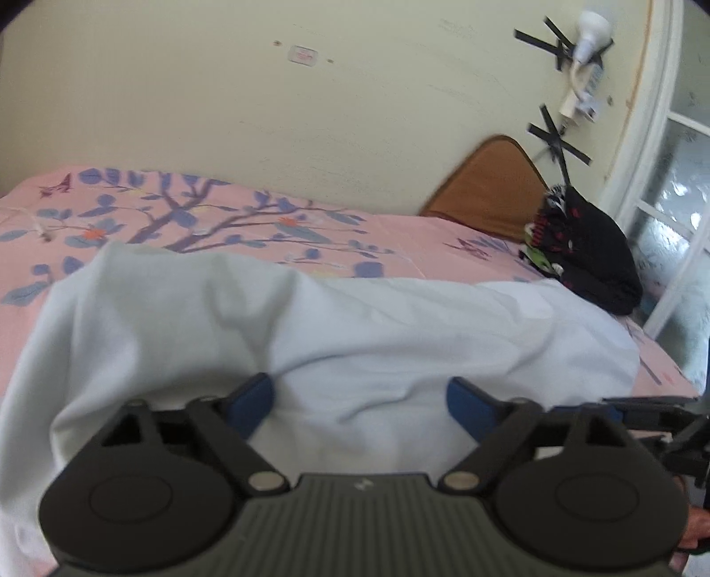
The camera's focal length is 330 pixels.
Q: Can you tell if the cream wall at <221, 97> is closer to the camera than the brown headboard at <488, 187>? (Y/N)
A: Y
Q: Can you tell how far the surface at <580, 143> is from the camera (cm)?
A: About 53.5 centimetres from the camera.
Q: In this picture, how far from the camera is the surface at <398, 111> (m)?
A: 0.424 metres.
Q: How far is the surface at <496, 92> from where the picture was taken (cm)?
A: 43.6 centimetres or so.
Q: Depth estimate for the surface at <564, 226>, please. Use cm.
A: That's 47.4 centimetres.
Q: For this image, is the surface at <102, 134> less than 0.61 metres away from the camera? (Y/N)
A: Y
